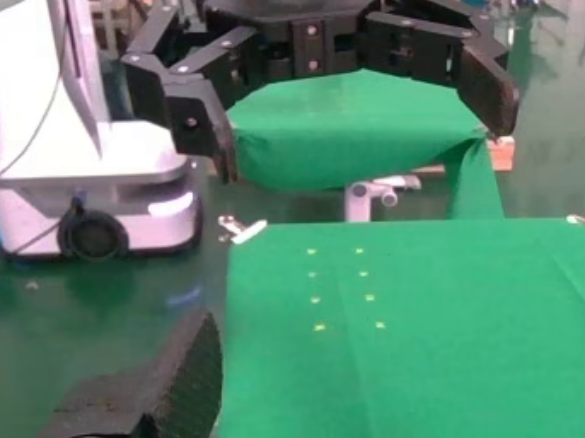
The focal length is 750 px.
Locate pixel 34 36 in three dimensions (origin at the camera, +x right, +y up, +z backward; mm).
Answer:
(-566, 405, -1817)

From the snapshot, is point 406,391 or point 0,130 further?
point 0,130

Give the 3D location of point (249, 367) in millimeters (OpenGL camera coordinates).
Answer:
(-46, -168, -847)

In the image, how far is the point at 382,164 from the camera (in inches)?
57.62

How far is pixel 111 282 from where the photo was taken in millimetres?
1941

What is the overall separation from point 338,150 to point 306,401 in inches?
29.28

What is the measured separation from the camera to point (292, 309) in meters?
0.94

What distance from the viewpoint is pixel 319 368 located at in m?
0.83

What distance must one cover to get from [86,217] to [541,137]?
1690mm

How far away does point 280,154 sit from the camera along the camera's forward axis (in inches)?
57.55

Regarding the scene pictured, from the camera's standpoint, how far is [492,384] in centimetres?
78.6

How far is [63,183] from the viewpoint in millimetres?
1941

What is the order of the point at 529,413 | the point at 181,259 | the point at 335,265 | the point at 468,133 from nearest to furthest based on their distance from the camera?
1. the point at 529,413
2. the point at 335,265
3. the point at 468,133
4. the point at 181,259

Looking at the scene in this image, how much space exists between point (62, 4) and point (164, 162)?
42.9 cm

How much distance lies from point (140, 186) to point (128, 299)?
306mm

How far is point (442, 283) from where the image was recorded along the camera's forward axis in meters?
0.97

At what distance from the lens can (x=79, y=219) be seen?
1.97 metres

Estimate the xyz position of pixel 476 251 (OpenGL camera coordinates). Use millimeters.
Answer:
(263, -46, -1039)

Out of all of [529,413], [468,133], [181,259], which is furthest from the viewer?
[181,259]

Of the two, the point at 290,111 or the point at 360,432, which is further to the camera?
the point at 290,111

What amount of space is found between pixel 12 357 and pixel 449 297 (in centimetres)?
113.6

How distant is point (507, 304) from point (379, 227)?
26.1cm

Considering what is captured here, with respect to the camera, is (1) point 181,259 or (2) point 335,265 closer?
(2) point 335,265
